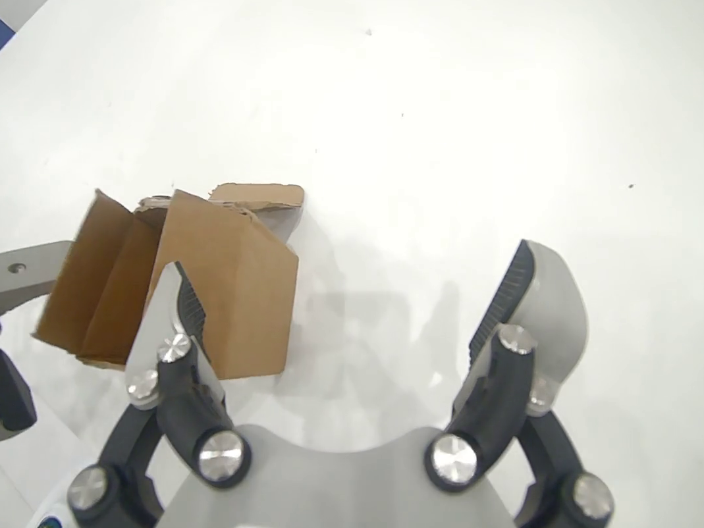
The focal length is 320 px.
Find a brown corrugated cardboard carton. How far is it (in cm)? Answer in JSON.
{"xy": [243, 274], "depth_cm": 16.0}
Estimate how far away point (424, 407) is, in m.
0.188
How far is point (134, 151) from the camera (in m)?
0.294
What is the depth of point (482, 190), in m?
0.229
